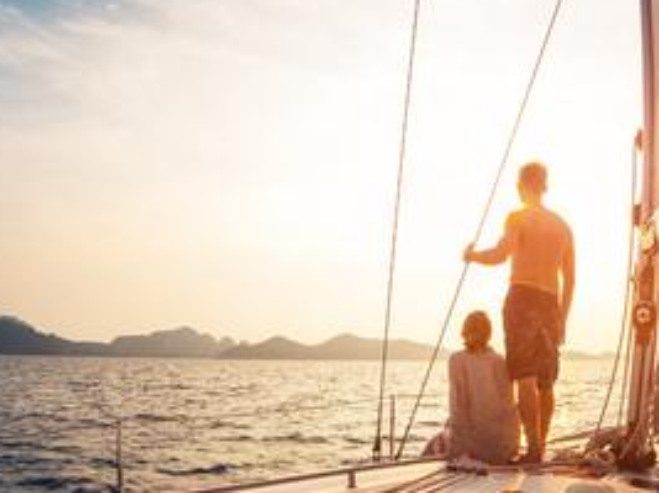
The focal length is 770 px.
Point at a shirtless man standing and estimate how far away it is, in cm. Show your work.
Position in the image: (534, 301)
Opposite edges: (531, 163), (536, 459)
Size in pixels = √((536 − 531)² + (459 − 163)²) = 296 px
Real size ≈ 167.8 cm
Depth = focal length × real size / size in pixels = 770 × 167.8 / 296 = 436.5 cm
